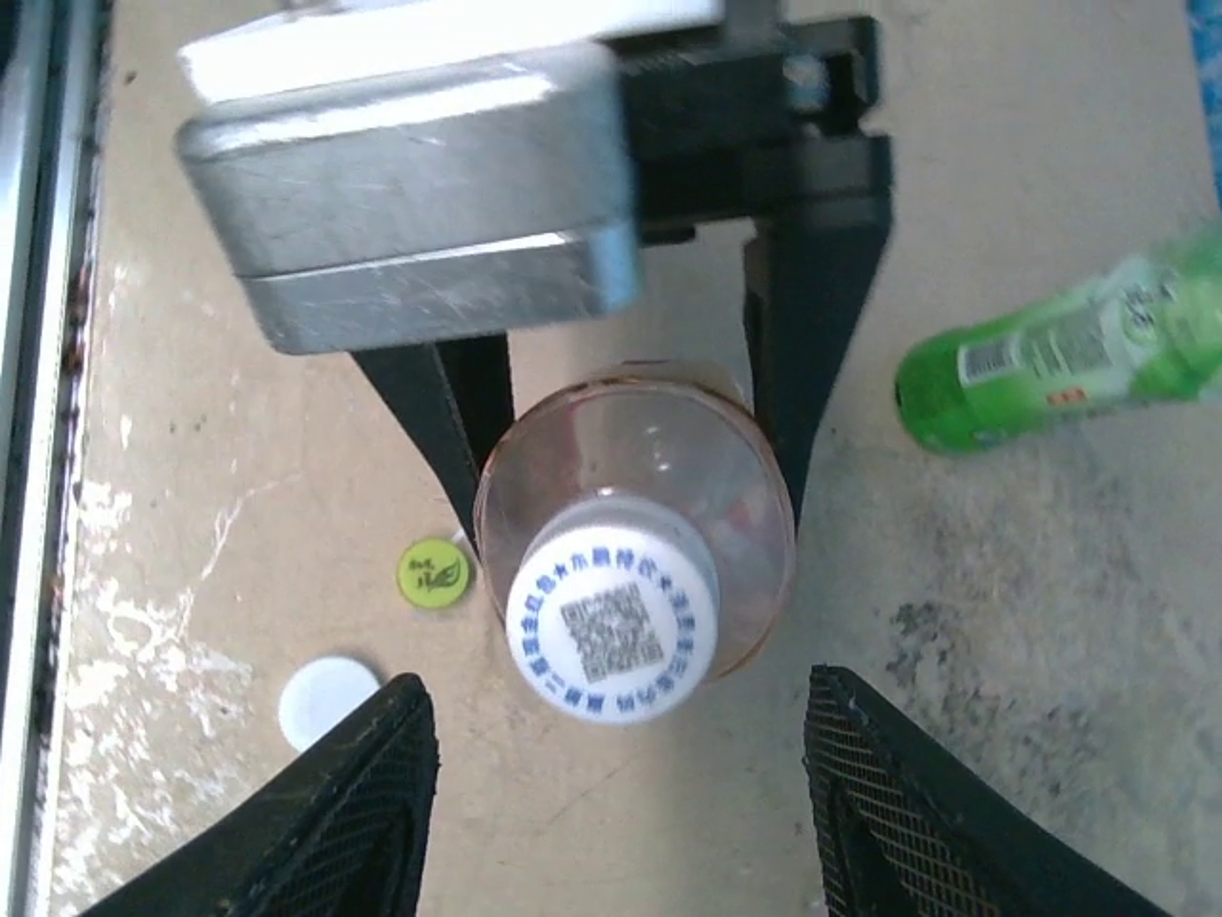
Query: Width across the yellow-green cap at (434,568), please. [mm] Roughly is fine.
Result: ~30 mm
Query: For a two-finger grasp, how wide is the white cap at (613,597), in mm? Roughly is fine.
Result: ~29 mm
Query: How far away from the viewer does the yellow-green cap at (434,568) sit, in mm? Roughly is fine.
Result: ~315 mm
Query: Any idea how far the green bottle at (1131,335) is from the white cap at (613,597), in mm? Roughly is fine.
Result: ~284 mm
